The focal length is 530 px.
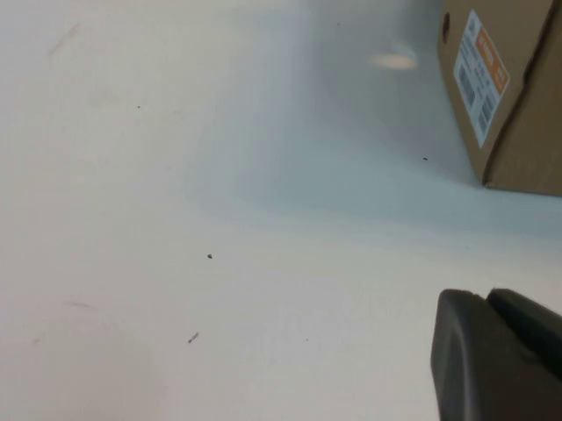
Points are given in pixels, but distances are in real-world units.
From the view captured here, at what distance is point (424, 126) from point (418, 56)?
0.396 feet

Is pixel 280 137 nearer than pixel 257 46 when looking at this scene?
Yes

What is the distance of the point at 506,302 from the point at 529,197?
10.43 inches

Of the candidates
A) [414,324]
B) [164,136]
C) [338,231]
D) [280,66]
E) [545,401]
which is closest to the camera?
[545,401]

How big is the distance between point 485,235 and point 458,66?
165mm

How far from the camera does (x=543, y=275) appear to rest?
11.48 inches

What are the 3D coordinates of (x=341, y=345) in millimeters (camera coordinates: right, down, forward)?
(29, 57, 248)

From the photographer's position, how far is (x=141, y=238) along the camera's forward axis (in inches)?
11.41

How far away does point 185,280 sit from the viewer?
0.887ft

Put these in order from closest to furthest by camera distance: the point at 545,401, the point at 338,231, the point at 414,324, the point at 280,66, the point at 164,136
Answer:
1. the point at 545,401
2. the point at 414,324
3. the point at 338,231
4. the point at 164,136
5. the point at 280,66

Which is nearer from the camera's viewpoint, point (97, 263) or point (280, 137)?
point (97, 263)

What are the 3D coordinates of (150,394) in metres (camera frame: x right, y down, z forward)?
(-0.053, 0.072, 0.223)

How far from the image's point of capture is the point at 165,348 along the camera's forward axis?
0.788 feet

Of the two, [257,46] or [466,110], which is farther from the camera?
[257,46]

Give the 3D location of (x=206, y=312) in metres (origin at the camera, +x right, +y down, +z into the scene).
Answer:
(-0.034, 0.043, 0.256)

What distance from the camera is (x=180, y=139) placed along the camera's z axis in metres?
0.362

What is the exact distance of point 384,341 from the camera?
25.2 cm

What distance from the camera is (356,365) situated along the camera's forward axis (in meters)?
0.241

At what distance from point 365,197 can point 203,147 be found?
113 millimetres

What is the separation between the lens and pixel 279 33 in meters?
0.501

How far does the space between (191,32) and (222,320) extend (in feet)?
1.074

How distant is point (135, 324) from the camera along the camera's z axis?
24.8 centimetres

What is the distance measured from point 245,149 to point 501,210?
6.60 inches
